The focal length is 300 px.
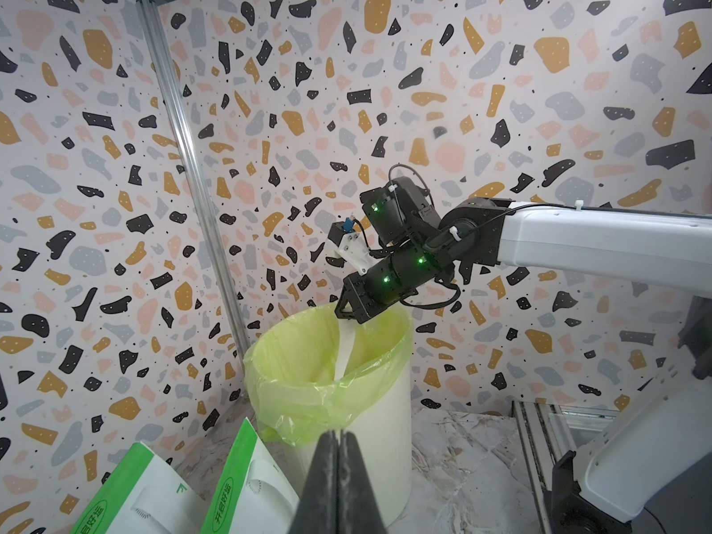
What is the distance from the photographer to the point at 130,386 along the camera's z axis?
584 millimetres

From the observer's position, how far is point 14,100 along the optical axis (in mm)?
456

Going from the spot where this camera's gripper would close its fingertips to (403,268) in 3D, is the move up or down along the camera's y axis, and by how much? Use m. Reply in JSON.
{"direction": "up", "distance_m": 0.051}

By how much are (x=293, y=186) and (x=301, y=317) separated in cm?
31.5

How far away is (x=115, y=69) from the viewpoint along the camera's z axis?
0.61 m

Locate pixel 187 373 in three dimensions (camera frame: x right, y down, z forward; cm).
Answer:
(-42.1, 25.0, 71.6)

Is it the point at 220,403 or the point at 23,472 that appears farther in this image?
the point at 220,403

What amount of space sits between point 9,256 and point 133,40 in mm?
499

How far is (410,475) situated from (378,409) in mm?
213

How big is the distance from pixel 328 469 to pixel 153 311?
0.73m

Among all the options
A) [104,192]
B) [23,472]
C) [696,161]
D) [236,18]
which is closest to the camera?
[23,472]

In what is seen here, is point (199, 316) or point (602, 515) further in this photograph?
point (199, 316)

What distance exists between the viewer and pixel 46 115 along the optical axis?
49.1cm

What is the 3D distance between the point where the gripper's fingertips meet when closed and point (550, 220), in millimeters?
296

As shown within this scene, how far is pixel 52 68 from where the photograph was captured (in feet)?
1.66

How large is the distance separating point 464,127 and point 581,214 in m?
0.37

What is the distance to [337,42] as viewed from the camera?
2.072 ft

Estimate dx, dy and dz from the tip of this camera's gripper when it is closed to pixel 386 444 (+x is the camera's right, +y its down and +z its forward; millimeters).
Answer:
(49, 197, 350)

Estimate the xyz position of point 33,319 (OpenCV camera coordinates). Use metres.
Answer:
(-0.523, 0.079, 0.453)

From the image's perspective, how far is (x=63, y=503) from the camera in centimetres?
46.5

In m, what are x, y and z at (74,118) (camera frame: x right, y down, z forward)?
(-0.517, -0.256, 0.532)

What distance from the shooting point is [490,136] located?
594 millimetres

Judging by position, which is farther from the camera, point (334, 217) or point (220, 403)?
point (220, 403)

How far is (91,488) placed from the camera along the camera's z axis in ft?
1.66

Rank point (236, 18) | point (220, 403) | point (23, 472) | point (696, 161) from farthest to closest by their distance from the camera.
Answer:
1. point (220, 403)
2. point (236, 18)
3. point (696, 161)
4. point (23, 472)

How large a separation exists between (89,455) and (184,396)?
0.677 ft

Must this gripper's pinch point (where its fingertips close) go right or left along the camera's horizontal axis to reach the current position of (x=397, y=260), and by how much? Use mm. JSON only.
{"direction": "right", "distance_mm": 58}
